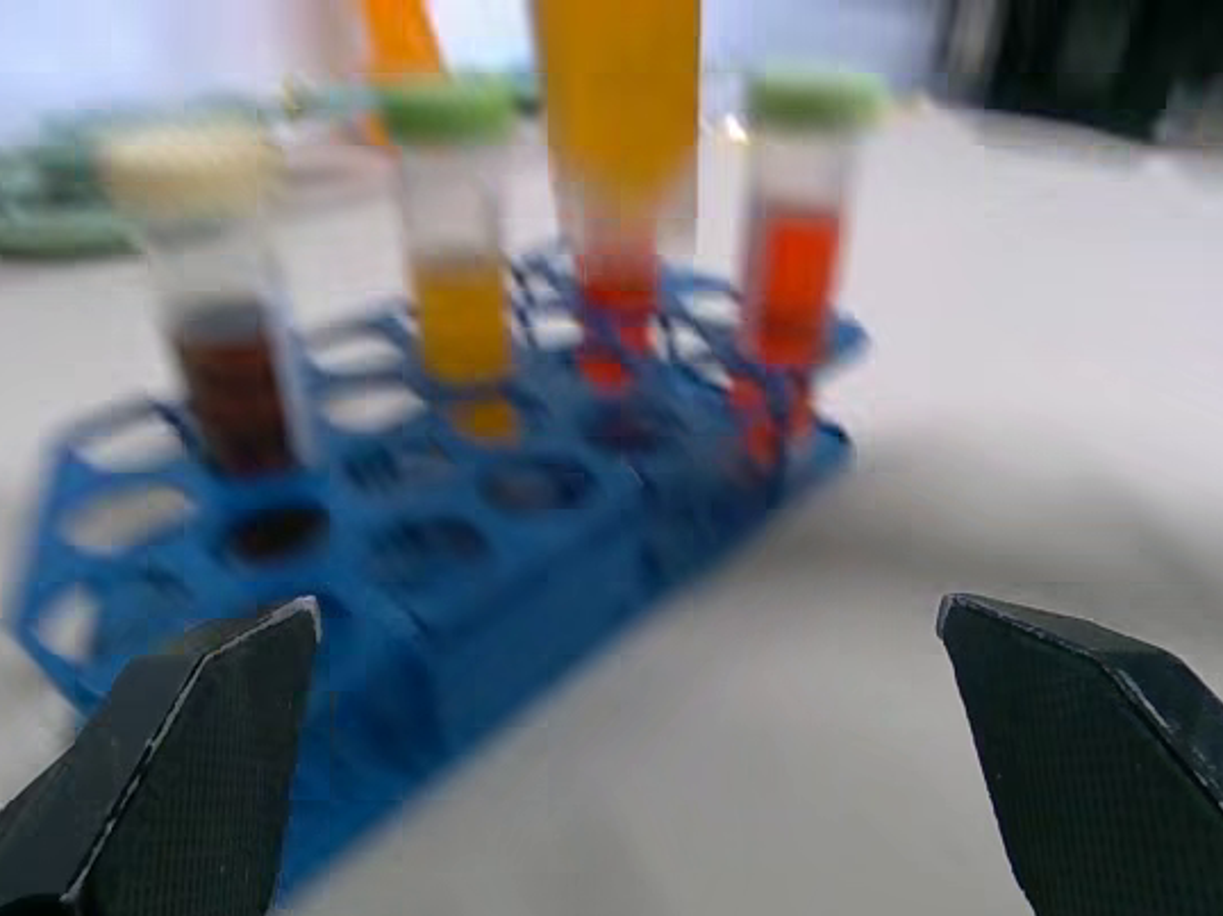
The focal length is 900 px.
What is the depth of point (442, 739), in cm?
18.9
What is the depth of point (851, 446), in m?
0.30
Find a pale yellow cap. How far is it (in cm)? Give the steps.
Position in the image: (208, 169)
Edge pixels: (101, 173), (282, 165)
Apparent size = sqrt((282 - 101)^2 + (173 - 165)^2) = 181 px
Actual size ≈ 3.4 cm
Depth = focal length * actual size / apparent size = 900 * 3.4 / 181 = 16.9 cm
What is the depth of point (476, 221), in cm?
22.8
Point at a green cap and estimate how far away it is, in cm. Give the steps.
Position in the image: (435, 107)
Edge pixels: (380, 111), (514, 111)
Apparent size = 514 - 380 = 134 px
Actual size ≈ 3.2 cm
Depth = focal length * actual size / apparent size = 900 * 3.2 / 134 = 21.5 cm
